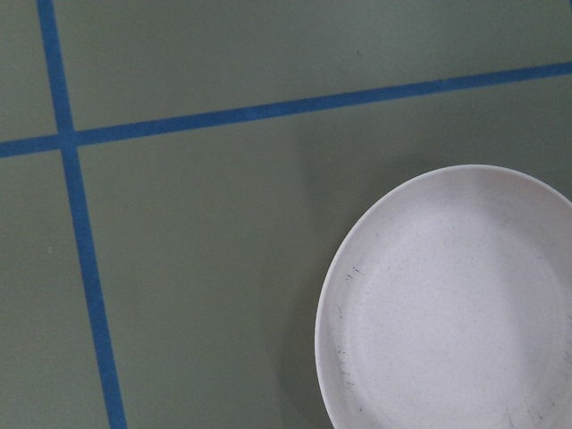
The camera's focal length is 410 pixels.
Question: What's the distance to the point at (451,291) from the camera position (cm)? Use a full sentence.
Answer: The range from the camera to the point at (451,291) is 28.8 cm.

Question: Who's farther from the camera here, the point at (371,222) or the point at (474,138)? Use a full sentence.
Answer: Of the pair the point at (371,222) and the point at (474,138), the one farther out is the point at (474,138).

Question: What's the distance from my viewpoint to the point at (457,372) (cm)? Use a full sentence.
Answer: The distance between the lens and the point at (457,372) is 28.2 cm.

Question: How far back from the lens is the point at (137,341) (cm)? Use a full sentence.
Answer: In camera coordinates, the point at (137,341) has a depth of 26.3 cm.

